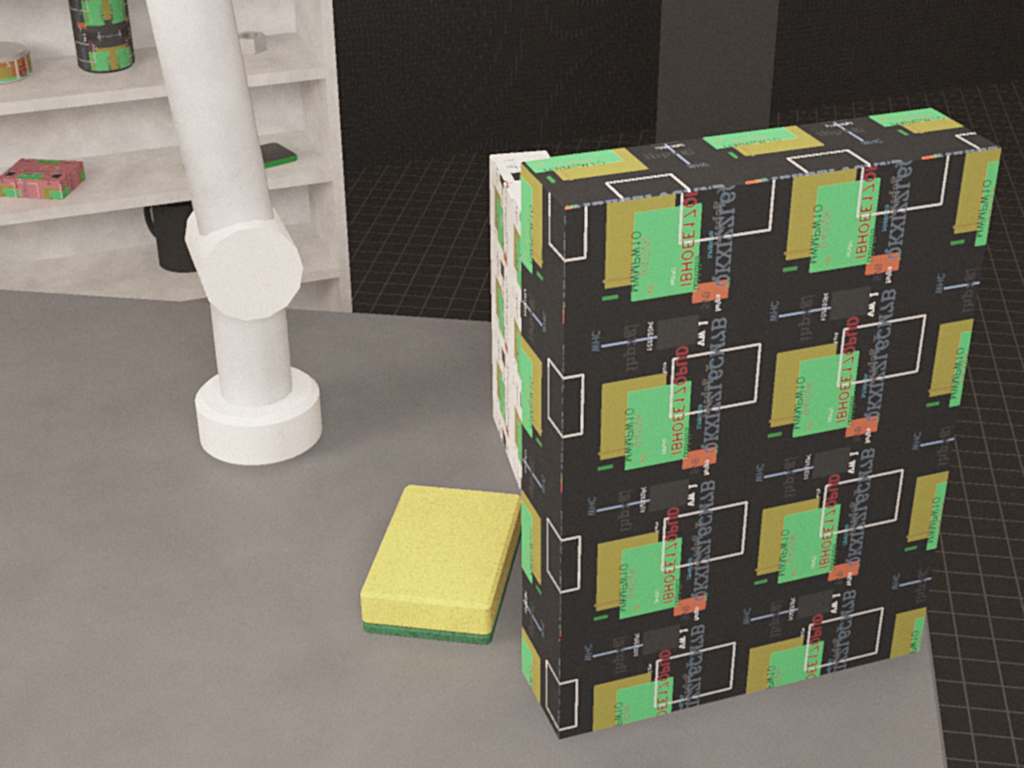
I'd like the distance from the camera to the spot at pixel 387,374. Around 1016 millimetres
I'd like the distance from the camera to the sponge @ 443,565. Around 782 millimetres
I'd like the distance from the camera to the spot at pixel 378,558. Around 787 millimetres
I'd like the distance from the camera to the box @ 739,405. Around 644 millimetres
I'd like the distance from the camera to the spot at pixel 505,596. Around 800 millimetres
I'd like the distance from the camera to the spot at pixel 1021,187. Around 3164 millimetres
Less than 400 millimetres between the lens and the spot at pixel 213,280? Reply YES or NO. NO
